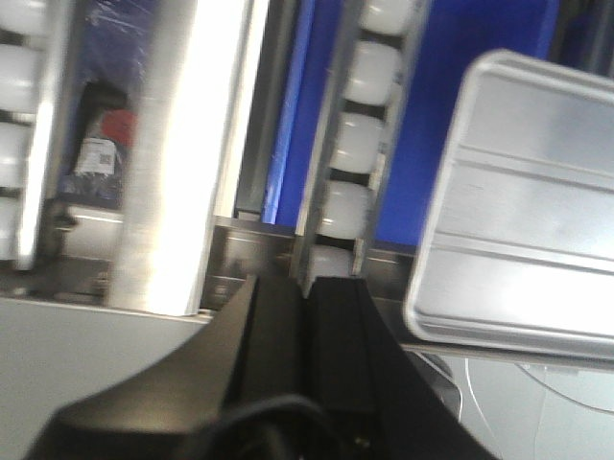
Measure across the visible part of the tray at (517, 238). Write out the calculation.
Real size ~ 15.2 cm
Edge pixels: (505, 359), (535, 59)
Size in pixels = sqrt((535 - 505)**2 + (359 - 59)**2) = 301 px
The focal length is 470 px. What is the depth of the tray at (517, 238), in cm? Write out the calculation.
Distance = focal length * real size / size in pixels = 470 * 15.2 / 301 = 23.7 cm
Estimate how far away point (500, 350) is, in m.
0.25
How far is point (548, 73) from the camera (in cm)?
23.3
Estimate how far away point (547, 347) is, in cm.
24.9
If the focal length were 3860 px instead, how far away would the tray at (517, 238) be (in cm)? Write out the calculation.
Distance = focal length * real size / size in pixels = 3860 * 15.2 / 301 = 194.9 cm
